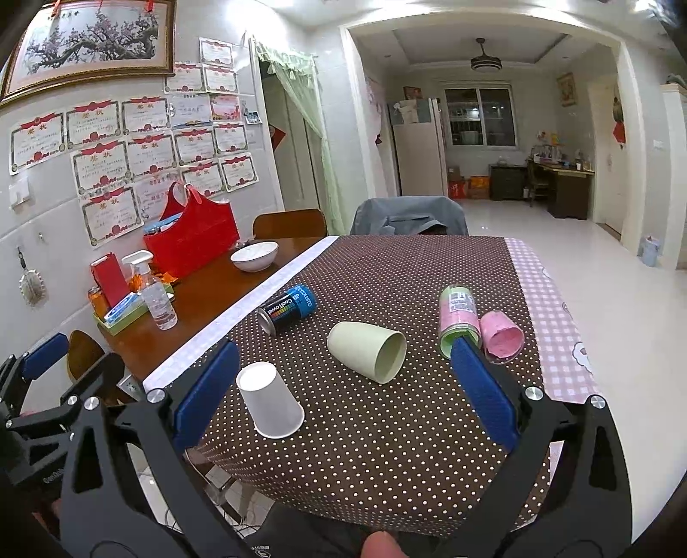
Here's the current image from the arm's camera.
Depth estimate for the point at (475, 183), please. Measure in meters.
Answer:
Approximately 3.94 m.
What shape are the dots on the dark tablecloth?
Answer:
The dots are small and round.
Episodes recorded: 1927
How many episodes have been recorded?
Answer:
1927 episodes have been recorded.
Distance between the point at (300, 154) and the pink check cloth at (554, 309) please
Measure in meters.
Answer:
I get 2.49 m.
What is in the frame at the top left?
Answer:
A picture of a blossoming tree
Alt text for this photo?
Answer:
Two robot arms reach over a table with cups and cans in a room with certificates on the wall.
